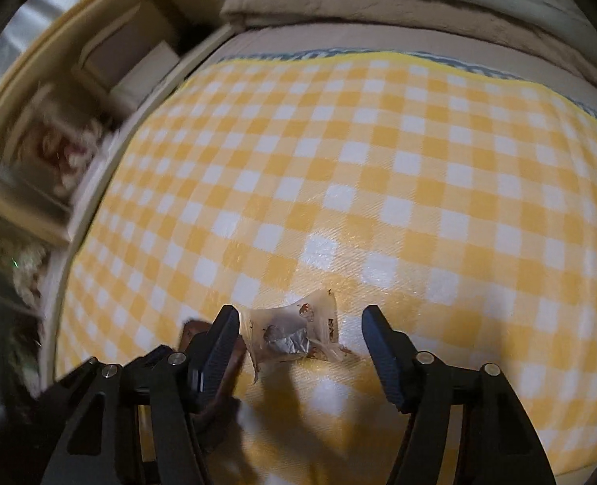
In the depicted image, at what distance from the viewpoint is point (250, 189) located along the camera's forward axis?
18.4 centimetres

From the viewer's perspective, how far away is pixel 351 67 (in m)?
0.205

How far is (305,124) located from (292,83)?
0.257 ft

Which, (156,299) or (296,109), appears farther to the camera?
(296,109)

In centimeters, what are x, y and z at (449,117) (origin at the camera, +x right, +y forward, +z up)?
(12.0, 14.9, 10.0)

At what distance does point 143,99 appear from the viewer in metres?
0.386

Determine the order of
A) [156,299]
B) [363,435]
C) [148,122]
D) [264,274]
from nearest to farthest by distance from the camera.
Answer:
1. [363,435]
2. [264,274]
3. [156,299]
4. [148,122]

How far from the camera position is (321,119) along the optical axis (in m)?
0.189

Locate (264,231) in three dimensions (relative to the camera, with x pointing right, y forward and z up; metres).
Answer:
(-0.023, 0.166, 0.007)

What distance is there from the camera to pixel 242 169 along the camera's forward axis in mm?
195

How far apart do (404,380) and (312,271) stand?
3.53 inches

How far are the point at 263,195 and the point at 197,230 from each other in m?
0.061

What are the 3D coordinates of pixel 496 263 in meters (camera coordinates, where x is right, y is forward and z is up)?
(0.114, 0.106, -0.012)

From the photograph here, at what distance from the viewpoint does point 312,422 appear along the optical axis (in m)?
0.112

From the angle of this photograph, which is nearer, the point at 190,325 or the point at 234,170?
the point at 190,325

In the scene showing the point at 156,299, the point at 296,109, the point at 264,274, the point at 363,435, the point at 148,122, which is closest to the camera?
the point at 363,435

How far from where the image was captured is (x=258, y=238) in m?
0.165

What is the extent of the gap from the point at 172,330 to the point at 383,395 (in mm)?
150

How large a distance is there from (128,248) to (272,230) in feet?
0.537

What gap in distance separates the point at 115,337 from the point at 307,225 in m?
0.210

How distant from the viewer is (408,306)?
4.69 inches

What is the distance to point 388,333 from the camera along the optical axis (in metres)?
0.083

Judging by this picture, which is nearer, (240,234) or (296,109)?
(240,234)
